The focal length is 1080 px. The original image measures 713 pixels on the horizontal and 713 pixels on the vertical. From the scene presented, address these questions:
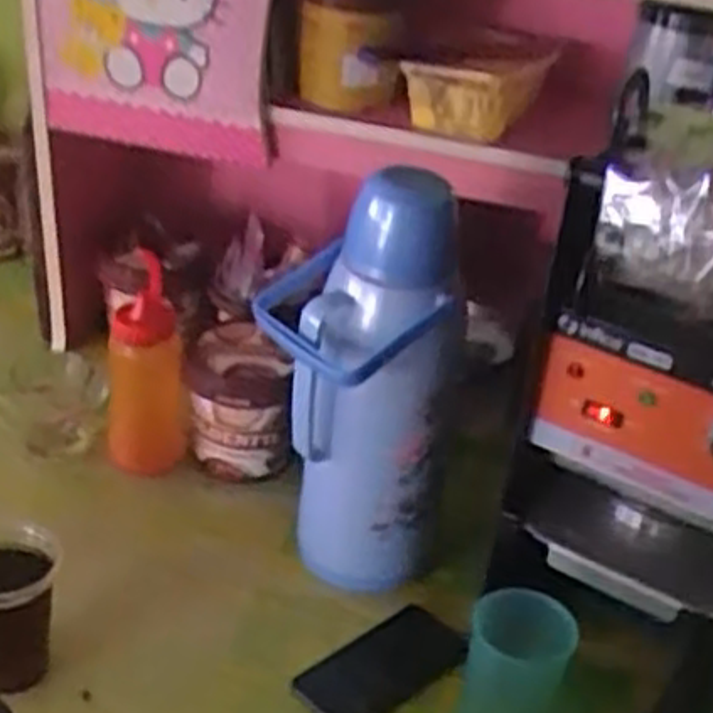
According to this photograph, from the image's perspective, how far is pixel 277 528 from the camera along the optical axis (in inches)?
43.09

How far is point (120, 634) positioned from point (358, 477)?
257mm

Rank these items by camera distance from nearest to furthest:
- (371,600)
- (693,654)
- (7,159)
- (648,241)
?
1. (648,241)
2. (693,654)
3. (371,600)
4. (7,159)

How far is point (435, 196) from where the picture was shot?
2.926 feet

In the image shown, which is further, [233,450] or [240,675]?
[233,450]

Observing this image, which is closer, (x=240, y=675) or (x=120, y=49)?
(x=240, y=675)

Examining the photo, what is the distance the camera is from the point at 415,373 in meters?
0.888

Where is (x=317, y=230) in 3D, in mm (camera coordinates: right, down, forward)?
(-45, -147, 1261)

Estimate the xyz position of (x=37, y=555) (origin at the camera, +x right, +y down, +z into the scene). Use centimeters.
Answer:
(-25.9, 16.2, 88.0)

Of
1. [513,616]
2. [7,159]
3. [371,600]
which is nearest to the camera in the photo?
[513,616]

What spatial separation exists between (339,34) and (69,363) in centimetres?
46.5

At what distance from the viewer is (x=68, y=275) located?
1297mm

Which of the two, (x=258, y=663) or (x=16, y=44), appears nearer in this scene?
(x=258, y=663)

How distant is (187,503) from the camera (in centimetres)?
112.6

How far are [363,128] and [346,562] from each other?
1.421ft

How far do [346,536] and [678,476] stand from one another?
0.336 meters

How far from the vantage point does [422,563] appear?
99.8 centimetres

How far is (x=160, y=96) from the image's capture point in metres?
1.121

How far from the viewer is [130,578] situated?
1.028 m

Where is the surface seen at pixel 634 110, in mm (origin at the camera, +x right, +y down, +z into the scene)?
(184, -163, 712)

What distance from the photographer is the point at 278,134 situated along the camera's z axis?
3.727 ft

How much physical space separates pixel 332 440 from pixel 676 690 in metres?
0.367

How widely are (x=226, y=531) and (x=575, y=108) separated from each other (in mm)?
607
